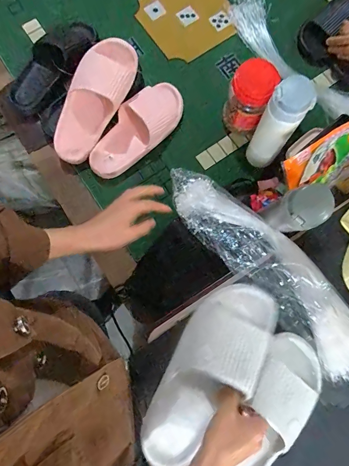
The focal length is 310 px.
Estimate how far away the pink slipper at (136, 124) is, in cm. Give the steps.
Edges: (90, 167), (180, 93)
Actual size across the view ~ 25.9 cm
Size in the image = sqrt((180 - 90)**2 + (167 - 93)**2) = 117 px
Depth = focal length * actual size / size in the image = 310 * 25.9 / 117 = 68.6 cm
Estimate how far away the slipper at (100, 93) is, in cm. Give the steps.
Edges: (123, 39), (62, 160)
Actual size across the view ~ 28.0 cm
Size in the image = sqrt((123 - 62)**2 + (160 - 39)**2) = 136 px
Depth = focal length * actual size / size in the image = 310 * 28.0 / 136 = 63.8 cm
